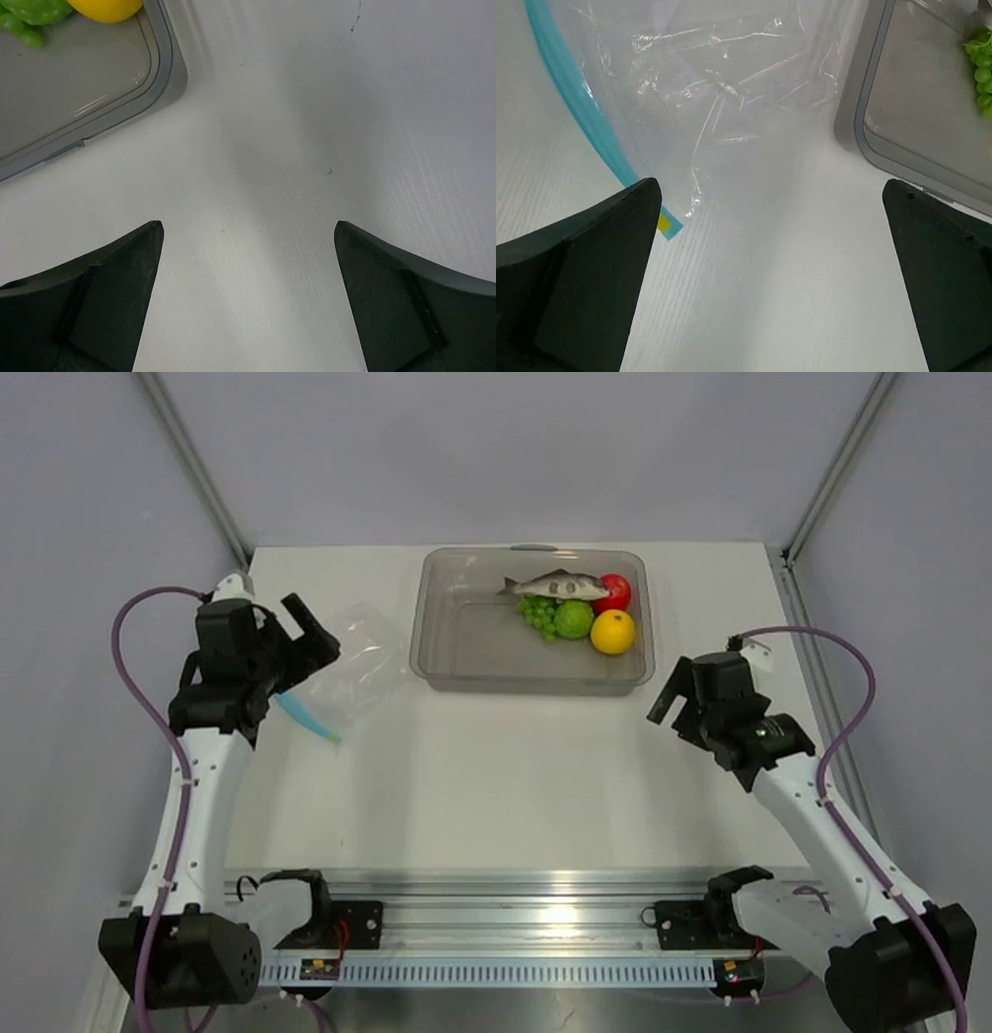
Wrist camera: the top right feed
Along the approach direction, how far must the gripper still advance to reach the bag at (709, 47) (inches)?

About 9.2 in along the axis.

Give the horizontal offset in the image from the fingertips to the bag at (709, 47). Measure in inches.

About 2.7 in to the left, I think.

